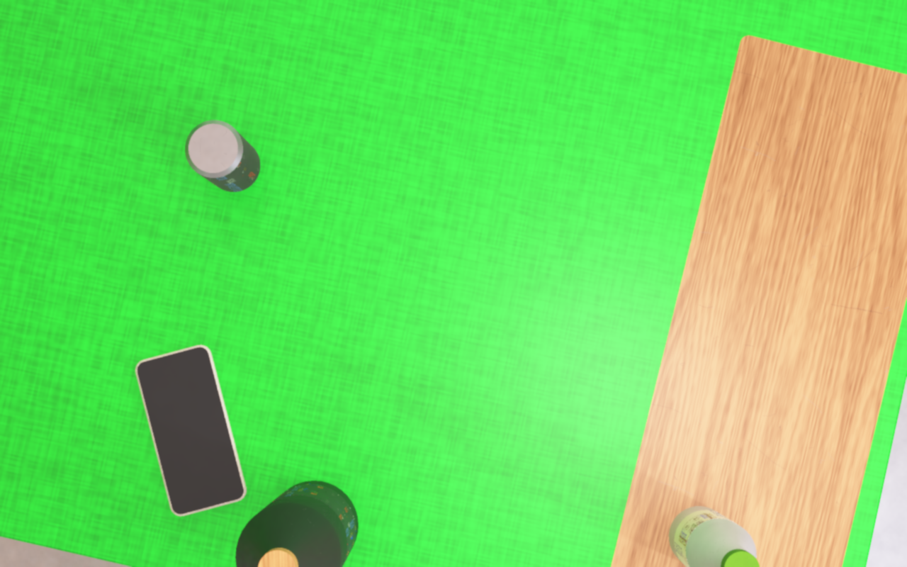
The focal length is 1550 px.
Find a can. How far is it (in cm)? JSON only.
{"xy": [222, 156], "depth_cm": 140.9}
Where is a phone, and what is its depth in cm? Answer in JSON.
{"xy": [190, 430], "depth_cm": 152.3}
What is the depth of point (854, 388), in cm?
153.1
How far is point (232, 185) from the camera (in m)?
1.48
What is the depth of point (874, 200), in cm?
153.9
